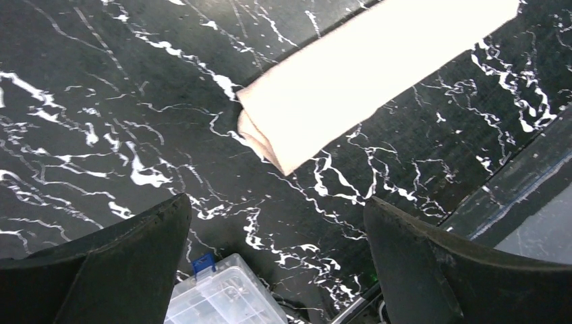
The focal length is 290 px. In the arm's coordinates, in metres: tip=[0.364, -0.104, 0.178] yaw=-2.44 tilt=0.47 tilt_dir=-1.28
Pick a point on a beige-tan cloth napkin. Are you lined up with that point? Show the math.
Beige-tan cloth napkin: at (322, 91)
Where the gripper would land: (248, 120)
Error right in the image ≈ 0.070 m
Error up in the image ≈ 0.024 m
Image right, in the arm's axes = (cos(yaw), sin(yaw)) = (cos(-2.44), sin(-2.44)) = (-0.764, -0.645)
Image up, in the arm's axes = (-sin(yaw), cos(yaw)) = (0.645, -0.764)
Move = error right × image right + error up × image up = 0.070 × (-0.764, -0.645) + 0.024 × (0.645, -0.764) = (-0.038, -0.063) m
Target = tip + move = (0.364, -0.104) + (-0.038, -0.063) = (0.326, -0.167) m
Length of the move = √((-0.038)² + (-0.063)²) = 0.074 m
Lined up (within 0.02 m)? 0.074 ≥ 0.02, so no
